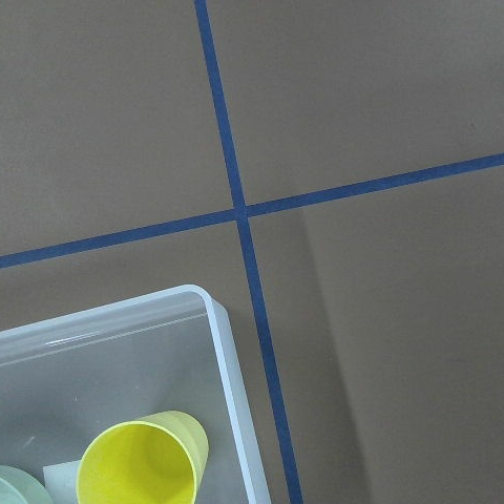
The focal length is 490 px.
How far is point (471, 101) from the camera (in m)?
0.41
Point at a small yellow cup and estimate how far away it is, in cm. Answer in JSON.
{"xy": [149, 459], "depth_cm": 38.7}
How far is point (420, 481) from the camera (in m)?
0.38
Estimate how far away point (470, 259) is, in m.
0.40
